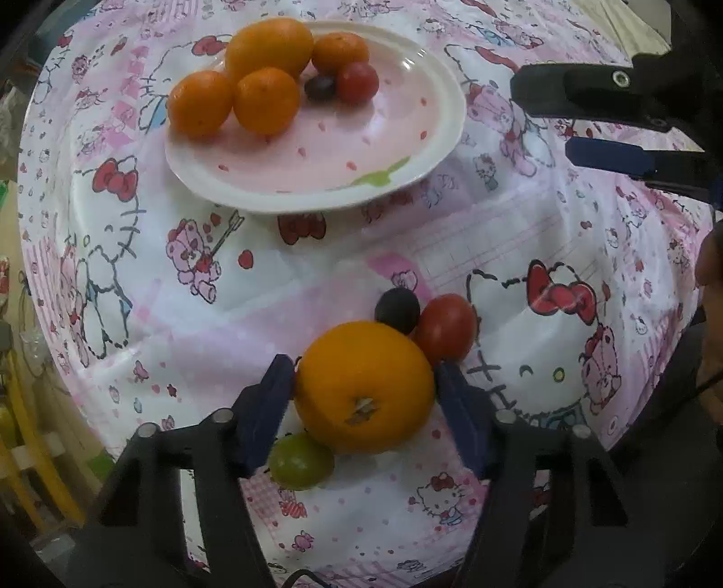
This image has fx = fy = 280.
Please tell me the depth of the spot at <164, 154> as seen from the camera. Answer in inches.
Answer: 5.3in.
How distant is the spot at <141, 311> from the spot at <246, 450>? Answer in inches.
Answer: 4.2in.
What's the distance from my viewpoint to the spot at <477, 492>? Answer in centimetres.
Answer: 11.4cm.
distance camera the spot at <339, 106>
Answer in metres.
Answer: 0.163m.
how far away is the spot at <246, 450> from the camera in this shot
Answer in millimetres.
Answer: 63mm.
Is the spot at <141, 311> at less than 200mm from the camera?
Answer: Yes.
